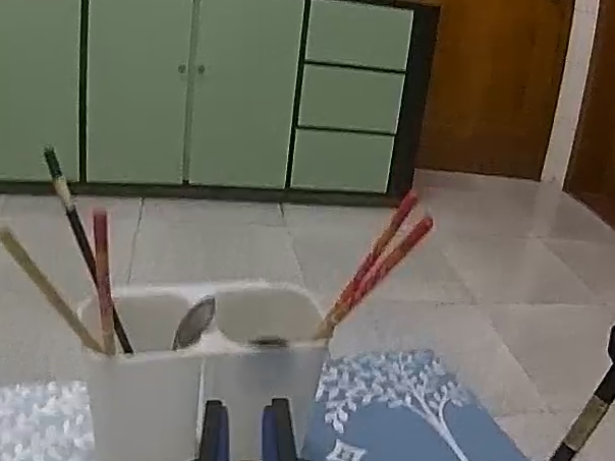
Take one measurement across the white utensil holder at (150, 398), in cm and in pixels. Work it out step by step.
Real span ≈ 13.9 cm
Edge pixels: (88, 392), (317, 382)
Span in the image = √((317 - 88)² + (392 - 382)²) = 229 px
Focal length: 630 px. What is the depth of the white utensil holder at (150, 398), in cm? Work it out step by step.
Depth = focal length × real span / span in the image = 630 × 13.9 / 229 = 38.2 cm
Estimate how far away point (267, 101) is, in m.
2.09
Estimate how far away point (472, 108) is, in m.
2.72
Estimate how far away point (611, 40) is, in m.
2.41
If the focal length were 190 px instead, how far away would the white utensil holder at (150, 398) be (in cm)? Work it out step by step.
Depth = focal length × real span / span in the image = 190 × 13.9 / 229 = 11.5 cm
